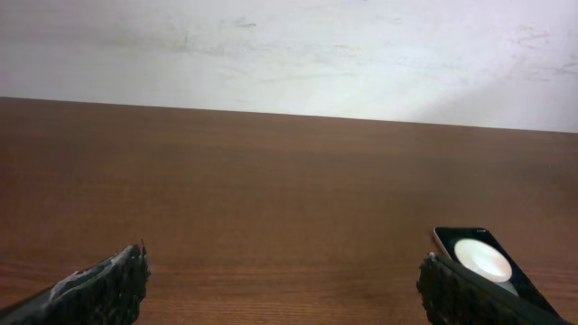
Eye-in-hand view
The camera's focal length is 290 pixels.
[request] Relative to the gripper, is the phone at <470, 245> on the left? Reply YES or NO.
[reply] NO
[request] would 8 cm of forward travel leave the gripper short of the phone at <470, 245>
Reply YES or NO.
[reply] YES
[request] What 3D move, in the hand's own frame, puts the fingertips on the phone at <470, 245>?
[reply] right 20.9 cm, down 16.1 cm and forward 18.9 cm
